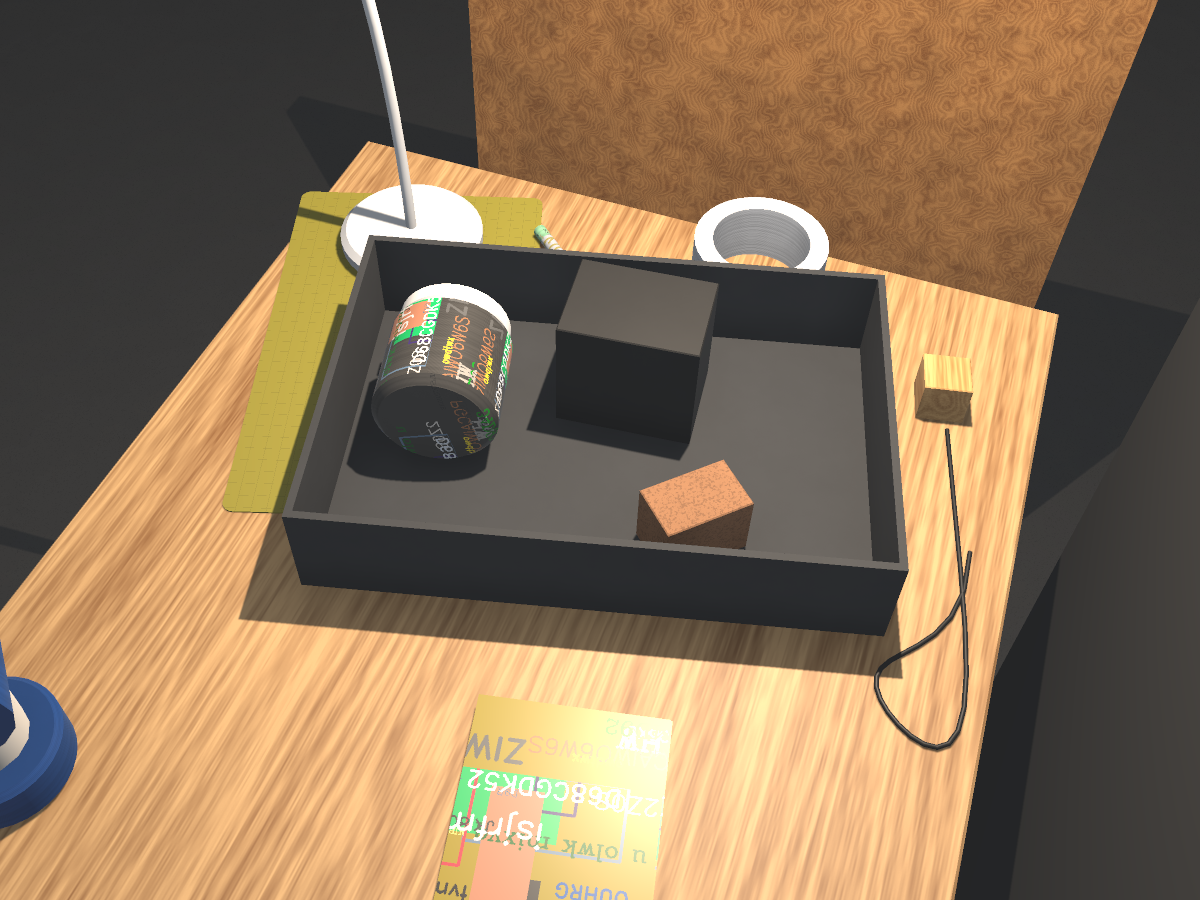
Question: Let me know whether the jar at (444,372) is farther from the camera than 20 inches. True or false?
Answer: true

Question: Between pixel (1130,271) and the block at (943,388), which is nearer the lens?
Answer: block at (943,388)

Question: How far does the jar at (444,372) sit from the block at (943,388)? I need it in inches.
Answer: 14

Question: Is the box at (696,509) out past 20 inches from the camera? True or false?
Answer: true

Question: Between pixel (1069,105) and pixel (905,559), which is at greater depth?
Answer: pixel (1069,105)

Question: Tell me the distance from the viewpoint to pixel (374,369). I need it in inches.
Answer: 37

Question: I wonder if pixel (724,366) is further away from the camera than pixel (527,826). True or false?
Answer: true

